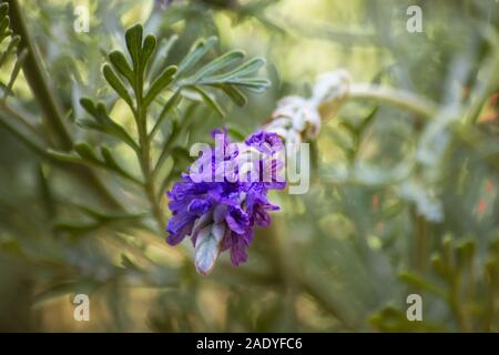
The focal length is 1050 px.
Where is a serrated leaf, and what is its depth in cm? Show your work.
Location: (104, 122)
Edge pixels: (80, 102), (138, 149)
Size in the image = √((138 − 80)² + (149 − 102)²) = 75 px
True size ≈ 1.4 cm
Distance = focal length × true size ÷ size in the image = 1050 × 1.4 ÷ 75 = 19.6 cm
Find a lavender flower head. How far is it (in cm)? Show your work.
Location: (226, 196)
Edge pixels: (195, 264), (267, 133)
Size in the image = √((267 − 195)² + (264 − 133)²) = 149 px
True size ≈ 2.5 cm
Distance = focal length × true size ÷ size in the image = 1050 × 2.5 ÷ 149 = 17.6 cm
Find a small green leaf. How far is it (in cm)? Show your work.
Location: (242, 70)
Edge pixels: (207, 79), (264, 61)
Size in the image = √((264 − 207)² + (79 − 61)²) = 60 px
True size ≈ 1.1 cm
Distance = focal length × true size ÷ size in the image = 1050 × 1.1 ÷ 60 = 19.2 cm
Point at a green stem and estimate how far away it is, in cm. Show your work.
Location: (145, 151)
Edge pixels: (138, 70), (160, 229)
Size in the image = √((160 − 138)² + (229 − 70)²) = 161 px
True size ≈ 3.2 cm
Distance = focal length × true size ÷ size in the image = 1050 × 3.2 ÷ 161 = 20.9 cm
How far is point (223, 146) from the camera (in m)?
0.178
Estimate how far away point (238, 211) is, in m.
0.169
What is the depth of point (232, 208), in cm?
17.0
